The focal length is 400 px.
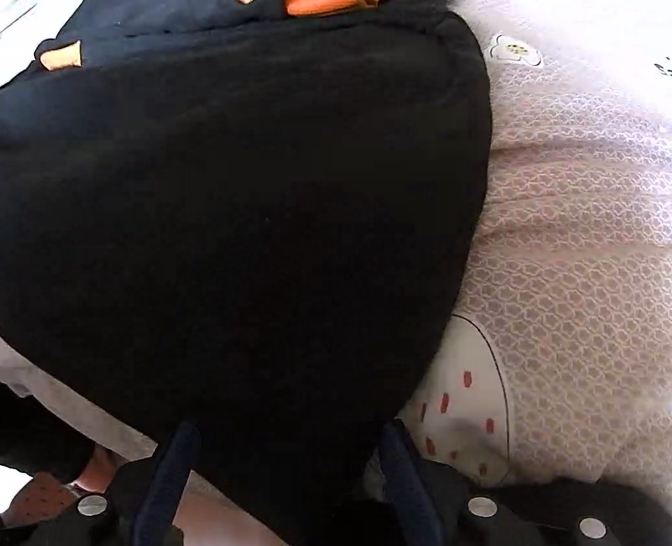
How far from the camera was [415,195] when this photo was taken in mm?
128

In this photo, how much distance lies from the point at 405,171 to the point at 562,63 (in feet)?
0.55

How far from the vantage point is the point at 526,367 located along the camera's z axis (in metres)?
0.11

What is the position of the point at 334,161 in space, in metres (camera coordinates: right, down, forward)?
(0.000, -0.038, 0.132)

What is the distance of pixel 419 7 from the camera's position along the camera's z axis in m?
0.20

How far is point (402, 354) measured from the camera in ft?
0.39

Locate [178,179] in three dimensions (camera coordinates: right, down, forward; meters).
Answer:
(-0.054, -0.034, 0.130)

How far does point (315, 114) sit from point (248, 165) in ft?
0.11

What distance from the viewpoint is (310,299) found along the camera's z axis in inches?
4.73

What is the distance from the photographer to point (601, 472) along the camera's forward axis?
0.09m

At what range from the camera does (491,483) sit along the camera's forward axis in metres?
0.10

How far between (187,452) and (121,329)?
0.163ft

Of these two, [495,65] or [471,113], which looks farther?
[495,65]

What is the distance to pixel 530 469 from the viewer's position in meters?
0.10

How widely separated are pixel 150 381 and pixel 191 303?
0.03 m

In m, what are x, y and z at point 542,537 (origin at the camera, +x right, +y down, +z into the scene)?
(0.046, 0.052, 0.062)

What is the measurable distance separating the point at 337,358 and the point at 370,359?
0.01 m

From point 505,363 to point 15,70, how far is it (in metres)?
0.56

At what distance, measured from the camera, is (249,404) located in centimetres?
11.5

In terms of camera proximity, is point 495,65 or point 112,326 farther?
point 495,65

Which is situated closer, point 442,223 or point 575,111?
point 442,223

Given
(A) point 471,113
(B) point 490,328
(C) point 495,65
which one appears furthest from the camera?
(C) point 495,65

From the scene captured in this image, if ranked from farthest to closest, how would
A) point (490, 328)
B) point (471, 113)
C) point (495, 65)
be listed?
point (495, 65), point (471, 113), point (490, 328)
